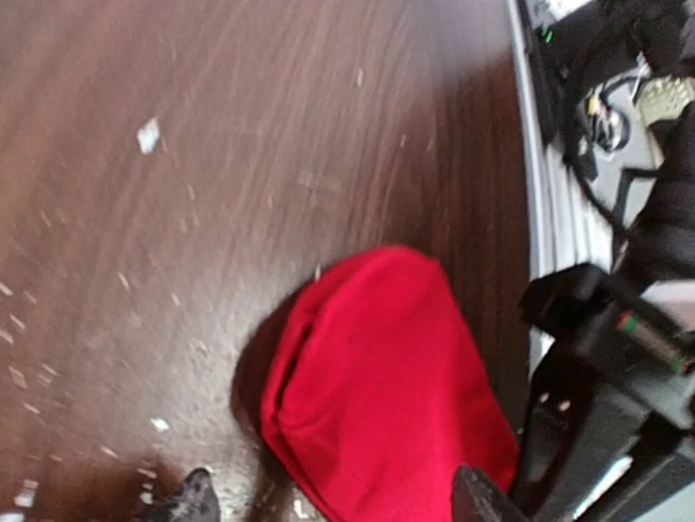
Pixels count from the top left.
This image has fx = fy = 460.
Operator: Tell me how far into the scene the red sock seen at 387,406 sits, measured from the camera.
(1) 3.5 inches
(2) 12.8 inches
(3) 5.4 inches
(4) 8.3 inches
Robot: 3
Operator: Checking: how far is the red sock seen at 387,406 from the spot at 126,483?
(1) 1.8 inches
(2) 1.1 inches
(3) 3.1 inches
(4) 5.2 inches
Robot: 3
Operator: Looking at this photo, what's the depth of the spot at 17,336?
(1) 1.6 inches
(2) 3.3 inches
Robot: 2
